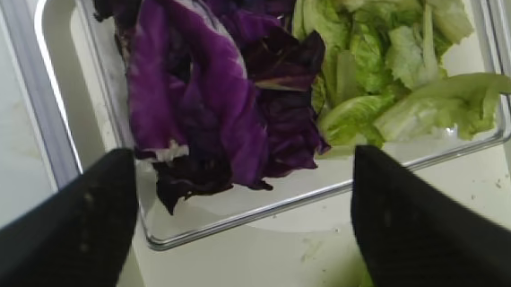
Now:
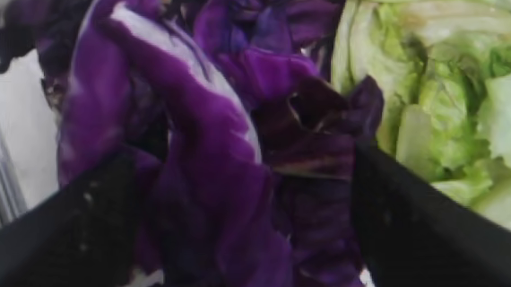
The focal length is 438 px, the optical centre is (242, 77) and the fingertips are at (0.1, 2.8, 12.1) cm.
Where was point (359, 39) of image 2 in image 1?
[308, 8]
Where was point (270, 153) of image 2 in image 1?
[253, 76]
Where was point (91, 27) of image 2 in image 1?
out of view
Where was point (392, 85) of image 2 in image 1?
[332, 39]
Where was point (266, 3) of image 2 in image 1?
out of view
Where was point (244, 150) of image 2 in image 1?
[236, 70]
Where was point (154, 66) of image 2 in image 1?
[183, 20]
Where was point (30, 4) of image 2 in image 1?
out of view
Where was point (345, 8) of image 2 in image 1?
out of view
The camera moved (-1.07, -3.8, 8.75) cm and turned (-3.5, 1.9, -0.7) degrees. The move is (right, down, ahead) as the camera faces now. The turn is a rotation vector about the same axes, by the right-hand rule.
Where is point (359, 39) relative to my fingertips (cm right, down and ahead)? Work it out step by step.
In image 1: (308, 8)
Lens distortion: small
With the camera's turn undone = (308, 8) rotated by (3.5, -1.9, 0.7) degrees = (295, -19)
Shift in x = 295 - 359 = -64 px
Pixels from centre = 295 - 242 = 53 px
Depth = (focal length * move right - pixels from centre * move ahead) / shift = (438 * (-1.07) - 53 * 8.75) / (-64) = (-468.66 - 463.75) / (-64) = -932.41 / (-64) = 14.6 cm
Right of the camera = (x - centre x) * depth / focal length = (359 - 242) * 14.6 / 438 = 3.9 cm
Down from the camera = (y - centre y) * depth / focal length = (39 - 77) * 14.6 / 438 = -1.3 cm
Offset = (right, down, depth) - fingertips = (3.9, -1.3, 14.6) - (0.1, 2.8, 12.1) = (3.8, -4.1, 2.5) cm
Between the fingers? no
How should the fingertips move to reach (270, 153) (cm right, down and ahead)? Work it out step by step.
In image 1: (253, 76)
Lens distortion: small
With the camera's turn undone = (253, 76) rotated by (3.5, -1.9, 0.7) degrees = (239, 49)
Shift in y = 49 - 153 = -104 px
Pixels from centre = 49 - 77 = -28 px
Depth = (focal length * move down - pixels from centre * move ahead) / shift = (438 * (-3.8) - (-28) * 8.75) / (-104) = (-1664.4 - (-245)) / (-104) = -1419.4 / (-104) = 13.6 cm
Right of the camera = (x - centre x) * depth / focal length = (270 - 242) * 13.6 / 438 = 0.9 cm
Down from the camera = (y - centre y) * depth / focal length = (153 - 77) * 13.6 / 438 = 2.4 cm
Offset = (right, down, depth) - fingertips = (0.9, 2.4, 13.6) - (0.1, 2.8, 12.1) = (0.8, -0.4, 1.5) cm
Between the fingers? no
